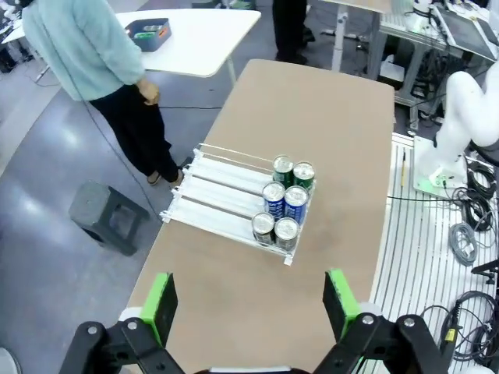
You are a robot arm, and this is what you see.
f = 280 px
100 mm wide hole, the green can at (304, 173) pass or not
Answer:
Yes.
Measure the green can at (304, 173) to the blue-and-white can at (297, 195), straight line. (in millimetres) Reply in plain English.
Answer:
The blue-and-white can at (297, 195) lies at a distance from the green can at (304, 173) of about 60 mm.
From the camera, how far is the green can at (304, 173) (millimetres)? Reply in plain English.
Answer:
In camera coordinates, the green can at (304, 173) has a depth of 646 mm.
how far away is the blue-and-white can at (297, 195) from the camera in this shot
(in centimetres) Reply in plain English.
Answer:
The depth of the blue-and-white can at (297, 195) is 62 cm.
